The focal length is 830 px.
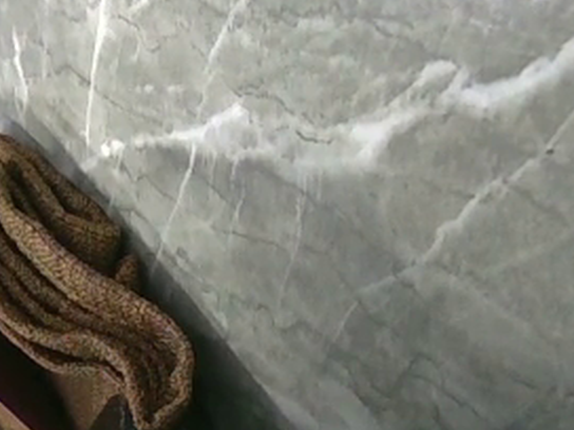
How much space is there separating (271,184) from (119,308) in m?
0.04

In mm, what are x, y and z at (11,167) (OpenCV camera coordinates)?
(-51, -9, 152)

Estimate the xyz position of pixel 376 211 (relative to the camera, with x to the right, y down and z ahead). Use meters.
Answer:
(0.009, 0.000, 0.090)

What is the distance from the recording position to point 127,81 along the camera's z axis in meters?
0.12

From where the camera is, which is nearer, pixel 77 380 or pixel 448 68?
pixel 448 68

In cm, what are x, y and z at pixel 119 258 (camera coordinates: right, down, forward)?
(-3.0, 0.8, 14.7)

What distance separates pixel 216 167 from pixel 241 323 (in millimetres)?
25

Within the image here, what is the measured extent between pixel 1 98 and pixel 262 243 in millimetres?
85

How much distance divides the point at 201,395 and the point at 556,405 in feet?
0.25

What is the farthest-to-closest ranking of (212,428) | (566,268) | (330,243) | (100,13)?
(212,428) > (100,13) > (330,243) > (566,268)

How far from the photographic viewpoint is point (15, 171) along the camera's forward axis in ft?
0.50

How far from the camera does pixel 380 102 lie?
0.08 metres

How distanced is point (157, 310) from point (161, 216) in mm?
16

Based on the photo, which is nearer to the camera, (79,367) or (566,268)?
(566,268)

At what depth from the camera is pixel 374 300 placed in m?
0.10

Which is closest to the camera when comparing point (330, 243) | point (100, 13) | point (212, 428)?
point (330, 243)

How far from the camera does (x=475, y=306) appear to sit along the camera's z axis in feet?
0.28

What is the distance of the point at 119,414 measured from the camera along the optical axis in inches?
4.98

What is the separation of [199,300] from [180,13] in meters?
0.05

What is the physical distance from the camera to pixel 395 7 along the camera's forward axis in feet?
0.26

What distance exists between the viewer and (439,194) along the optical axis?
0.08 metres

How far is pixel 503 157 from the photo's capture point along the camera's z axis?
7.5cm
